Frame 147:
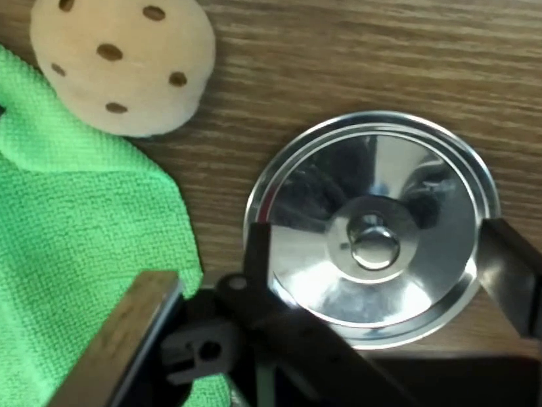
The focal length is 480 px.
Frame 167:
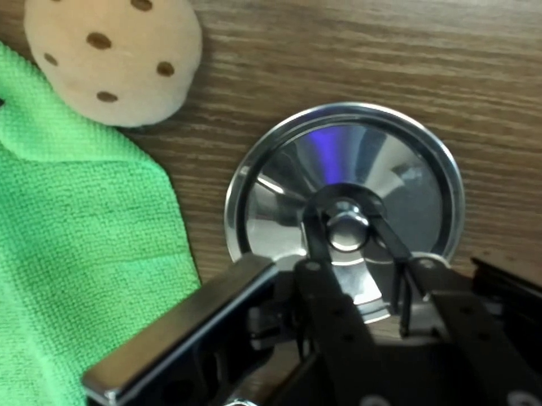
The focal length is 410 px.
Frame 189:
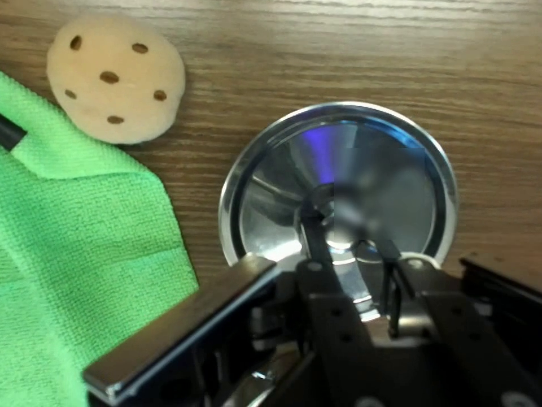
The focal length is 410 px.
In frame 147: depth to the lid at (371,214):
18.2 cm.
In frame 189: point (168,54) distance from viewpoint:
17.6 cm.
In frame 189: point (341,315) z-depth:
10.1 cm.
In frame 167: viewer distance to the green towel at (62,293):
17.6 cm.
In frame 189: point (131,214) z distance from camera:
20.7 cm.
